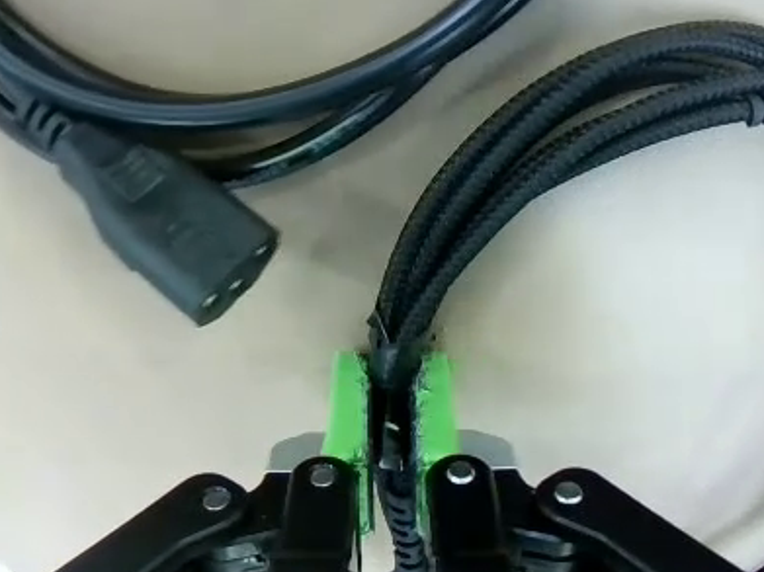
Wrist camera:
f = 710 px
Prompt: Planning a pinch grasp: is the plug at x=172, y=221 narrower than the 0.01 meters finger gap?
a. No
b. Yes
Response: a

